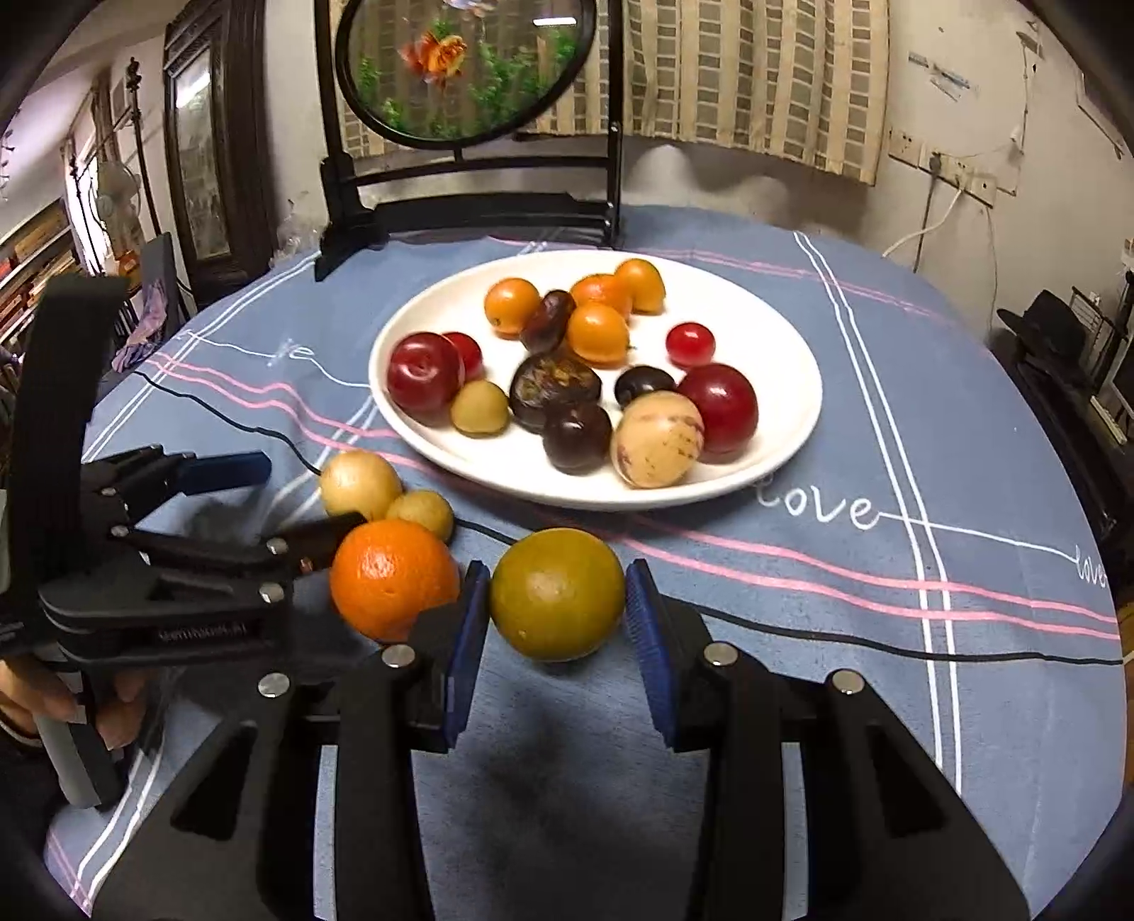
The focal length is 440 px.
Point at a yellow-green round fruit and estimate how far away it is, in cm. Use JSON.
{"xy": [557, 596], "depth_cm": 10.6}
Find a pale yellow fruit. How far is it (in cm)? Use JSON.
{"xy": [356, 481], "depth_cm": 16.3}
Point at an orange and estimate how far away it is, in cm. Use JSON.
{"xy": [391, 570], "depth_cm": 12.6}
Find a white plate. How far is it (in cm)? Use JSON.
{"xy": [758, 340], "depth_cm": 25.3}
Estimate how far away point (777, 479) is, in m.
0.19
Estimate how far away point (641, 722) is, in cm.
12.3
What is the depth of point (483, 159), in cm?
37.3
